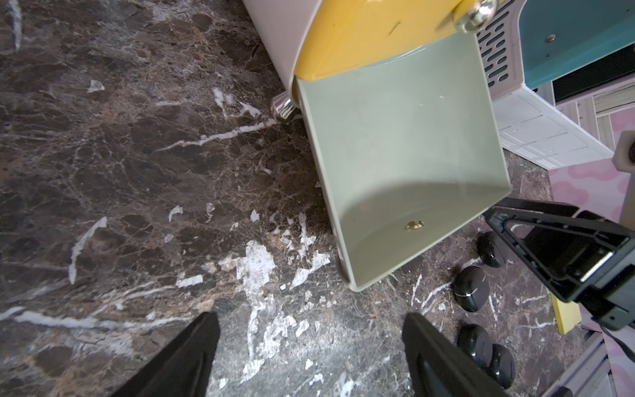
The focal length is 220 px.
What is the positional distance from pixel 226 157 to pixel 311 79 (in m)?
0.102

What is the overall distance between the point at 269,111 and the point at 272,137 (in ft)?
0.084

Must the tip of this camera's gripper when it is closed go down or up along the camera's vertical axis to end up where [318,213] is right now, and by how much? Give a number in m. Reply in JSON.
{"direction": "up", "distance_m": 0.035}

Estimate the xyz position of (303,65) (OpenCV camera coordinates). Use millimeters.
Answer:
(-4, -70, 126)

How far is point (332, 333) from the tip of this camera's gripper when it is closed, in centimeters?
14.4

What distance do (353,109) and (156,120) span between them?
0.169 meters

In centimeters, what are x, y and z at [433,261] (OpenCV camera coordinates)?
(16.2, 7.8, 29.1)

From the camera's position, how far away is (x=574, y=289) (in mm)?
182

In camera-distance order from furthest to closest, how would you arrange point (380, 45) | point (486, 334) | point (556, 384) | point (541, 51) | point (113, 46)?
1. point (556, 384)
2. point (486, 334)
3. point (541, 51)
4. point (113, 46)
5. point (380, 45)

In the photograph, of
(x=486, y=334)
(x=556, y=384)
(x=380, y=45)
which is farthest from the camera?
(x=556, y=384)

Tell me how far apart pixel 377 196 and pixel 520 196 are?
0.370 meters

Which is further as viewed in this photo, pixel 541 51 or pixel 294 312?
pixel 541 51

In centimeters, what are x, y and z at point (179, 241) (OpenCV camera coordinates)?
(-10.2, 3.2, 17.3)

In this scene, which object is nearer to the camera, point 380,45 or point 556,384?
point 380,45

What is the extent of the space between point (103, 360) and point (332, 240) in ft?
0.624

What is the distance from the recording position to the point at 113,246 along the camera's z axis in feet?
0.512

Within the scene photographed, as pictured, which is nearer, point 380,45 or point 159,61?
point 380,45

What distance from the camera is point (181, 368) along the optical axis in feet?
0.230

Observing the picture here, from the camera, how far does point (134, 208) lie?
0.537 feet

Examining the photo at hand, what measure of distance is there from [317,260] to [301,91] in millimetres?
147

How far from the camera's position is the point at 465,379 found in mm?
62

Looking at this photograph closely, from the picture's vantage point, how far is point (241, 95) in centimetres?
21.0

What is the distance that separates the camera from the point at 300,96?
13.5 centimetres

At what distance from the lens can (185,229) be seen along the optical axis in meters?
0.176

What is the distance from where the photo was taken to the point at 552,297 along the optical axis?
40.6 centimetres

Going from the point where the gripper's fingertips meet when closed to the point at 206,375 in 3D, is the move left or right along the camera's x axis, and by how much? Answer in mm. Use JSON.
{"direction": "left", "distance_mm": 40}

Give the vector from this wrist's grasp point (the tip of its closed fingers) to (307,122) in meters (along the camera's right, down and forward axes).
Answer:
(-0.002, -0.092, 0.036)
